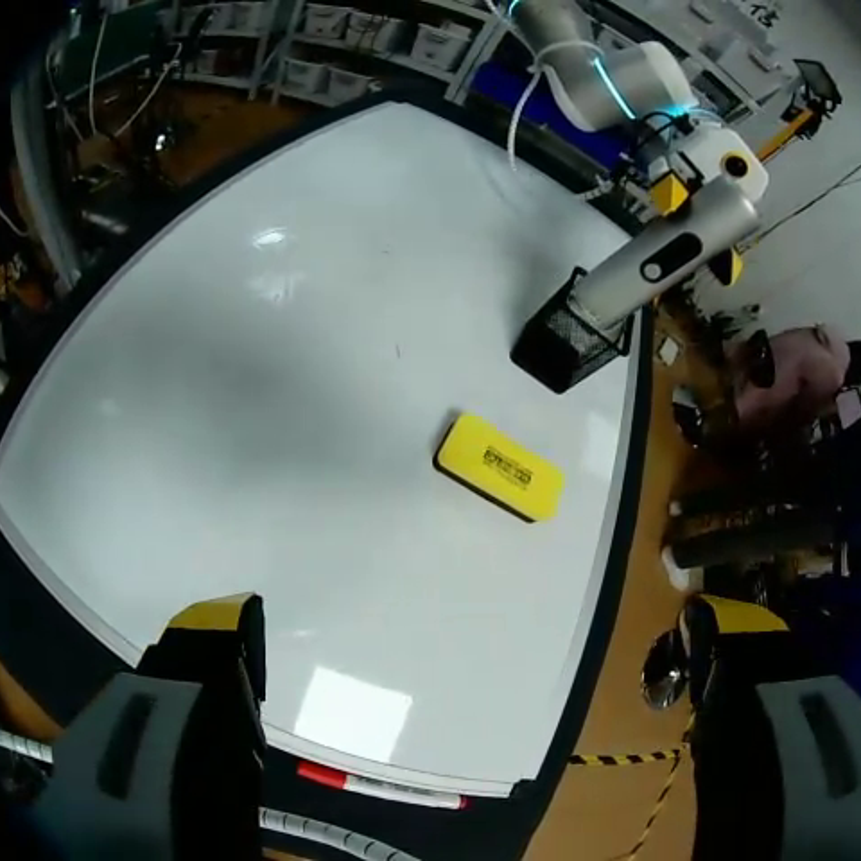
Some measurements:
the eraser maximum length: 11 centimeters.
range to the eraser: 31 centimeters.
